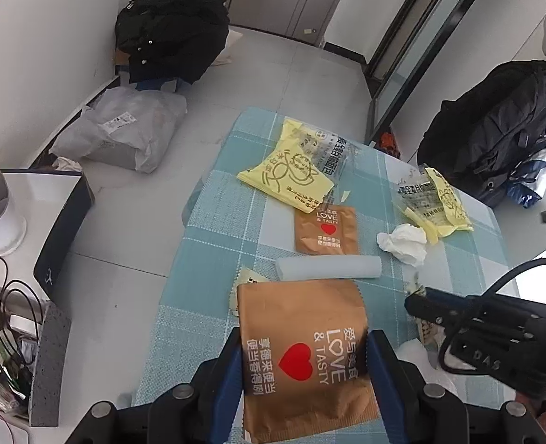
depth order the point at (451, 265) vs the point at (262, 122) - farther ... point at (262, 122)
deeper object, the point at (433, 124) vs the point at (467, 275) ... point at (433, 124)
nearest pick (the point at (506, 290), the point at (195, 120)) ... point at (506, 290)
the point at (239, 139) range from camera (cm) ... 31.8
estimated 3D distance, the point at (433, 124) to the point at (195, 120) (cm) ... 81.9
